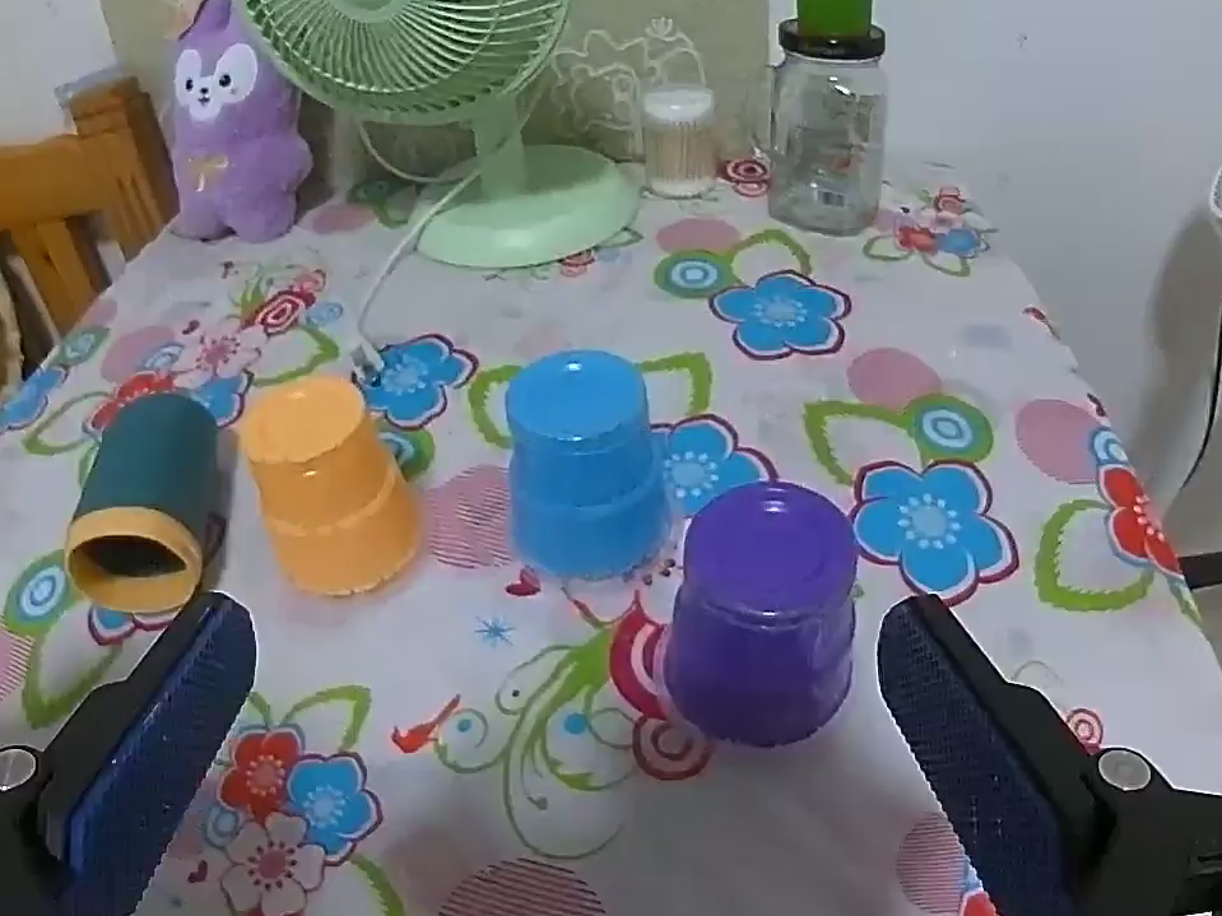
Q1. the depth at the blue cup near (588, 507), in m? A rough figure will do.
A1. 0.29 metres.

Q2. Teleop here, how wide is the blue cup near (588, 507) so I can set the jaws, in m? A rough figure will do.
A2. 0.06 metres.

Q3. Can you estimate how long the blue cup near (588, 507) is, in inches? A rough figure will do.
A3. 4 inches.

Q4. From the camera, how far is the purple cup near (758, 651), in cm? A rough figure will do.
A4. 22 centimetres.

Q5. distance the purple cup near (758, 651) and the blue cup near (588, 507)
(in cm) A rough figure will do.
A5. 10 centimetres.

